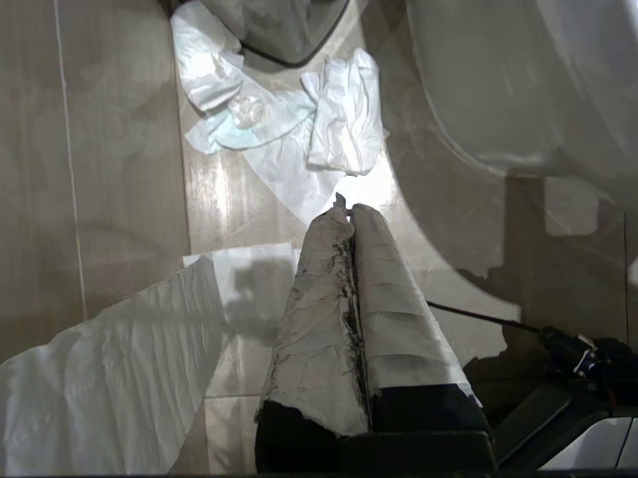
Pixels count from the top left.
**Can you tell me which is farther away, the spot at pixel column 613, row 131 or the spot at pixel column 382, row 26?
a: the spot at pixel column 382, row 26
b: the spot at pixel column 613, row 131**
a

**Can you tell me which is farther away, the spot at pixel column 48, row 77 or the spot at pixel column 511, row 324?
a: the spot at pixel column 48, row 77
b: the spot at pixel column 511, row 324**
b

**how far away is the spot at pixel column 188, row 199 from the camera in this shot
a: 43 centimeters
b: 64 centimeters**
b

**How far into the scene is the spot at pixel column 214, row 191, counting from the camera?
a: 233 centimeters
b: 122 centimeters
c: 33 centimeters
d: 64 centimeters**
d

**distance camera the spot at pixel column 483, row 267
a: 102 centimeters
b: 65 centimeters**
b

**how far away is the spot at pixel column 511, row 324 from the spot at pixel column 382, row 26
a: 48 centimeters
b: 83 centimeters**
a

